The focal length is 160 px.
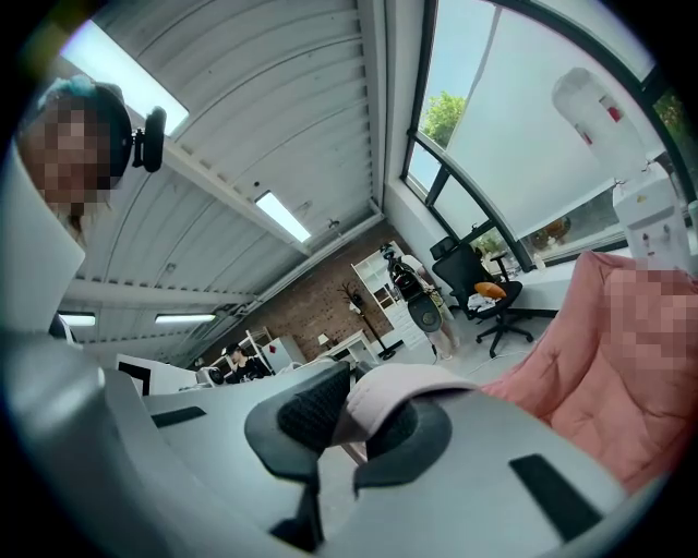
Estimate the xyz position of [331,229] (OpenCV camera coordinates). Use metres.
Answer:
(-0.481, -1.189, 3.563)

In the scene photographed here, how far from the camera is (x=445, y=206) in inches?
84.24

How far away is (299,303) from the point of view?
149.92 inches

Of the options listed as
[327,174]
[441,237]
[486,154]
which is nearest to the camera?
[486,154]

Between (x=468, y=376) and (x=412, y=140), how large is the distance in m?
2.942

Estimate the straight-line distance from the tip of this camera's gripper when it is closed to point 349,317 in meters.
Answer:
3.566

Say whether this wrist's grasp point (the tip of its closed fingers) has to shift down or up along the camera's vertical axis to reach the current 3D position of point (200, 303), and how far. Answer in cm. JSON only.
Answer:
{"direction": "down", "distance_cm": 33.2}

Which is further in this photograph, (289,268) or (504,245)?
(289,268)

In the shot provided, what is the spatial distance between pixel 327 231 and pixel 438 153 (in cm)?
259.3

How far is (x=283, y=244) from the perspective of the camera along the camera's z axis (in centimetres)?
302.5

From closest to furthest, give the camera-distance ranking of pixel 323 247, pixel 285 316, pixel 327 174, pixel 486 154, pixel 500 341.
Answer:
1. pixel 486 154
2. pixel 500 341
3. pixel 327 174
4. pixel 323 247
5. pixel 285 316

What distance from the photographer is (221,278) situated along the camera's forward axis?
2660 mm

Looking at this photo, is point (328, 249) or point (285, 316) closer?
point (328, 249)

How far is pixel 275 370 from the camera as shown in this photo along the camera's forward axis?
312.3 centimetres

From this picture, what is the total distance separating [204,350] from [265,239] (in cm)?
460.0

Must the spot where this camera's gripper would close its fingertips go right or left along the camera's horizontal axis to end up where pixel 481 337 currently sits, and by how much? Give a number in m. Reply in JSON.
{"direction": "right", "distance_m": 1.487}

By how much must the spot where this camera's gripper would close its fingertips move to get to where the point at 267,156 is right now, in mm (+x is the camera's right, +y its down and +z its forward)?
(-900, -1406, 1296)

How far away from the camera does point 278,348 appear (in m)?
3.170

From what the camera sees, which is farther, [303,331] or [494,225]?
[303,331]

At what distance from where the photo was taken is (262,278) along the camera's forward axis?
3.617 meters

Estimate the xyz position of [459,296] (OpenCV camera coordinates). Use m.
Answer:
(1.086, 0.144, 1.510)

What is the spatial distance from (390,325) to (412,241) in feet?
5.975

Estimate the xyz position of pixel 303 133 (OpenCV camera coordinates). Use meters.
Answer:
(-0.526, -1.609, 1.387)

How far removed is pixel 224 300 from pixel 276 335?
150.7 centimetres

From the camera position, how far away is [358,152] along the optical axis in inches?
79.80

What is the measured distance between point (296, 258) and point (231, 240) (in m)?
1.721

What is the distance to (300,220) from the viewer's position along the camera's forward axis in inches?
107.33
